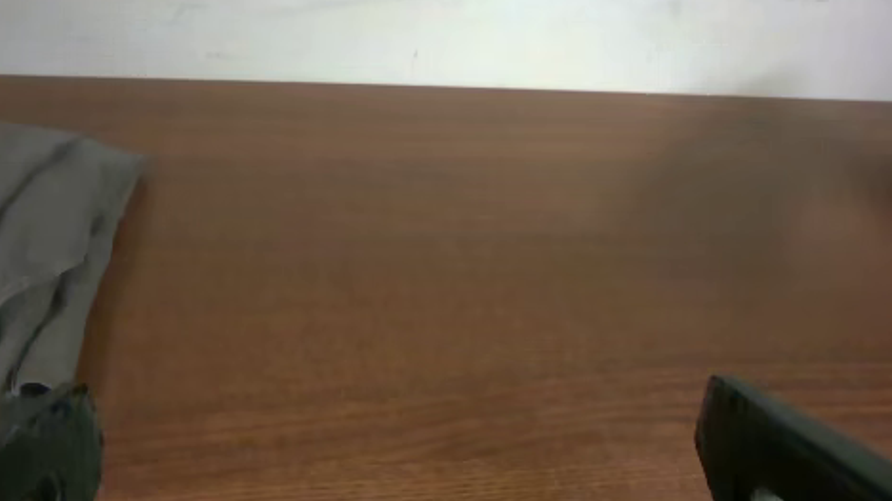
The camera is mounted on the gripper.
Panning which way, left or right, would carry the grey garment seen at x=14, y=240 out of view before it ever reaches the centre?

right

Would the grey garment seen at x=14, y=240 have to move leftward in the picture to reach its centre?

no

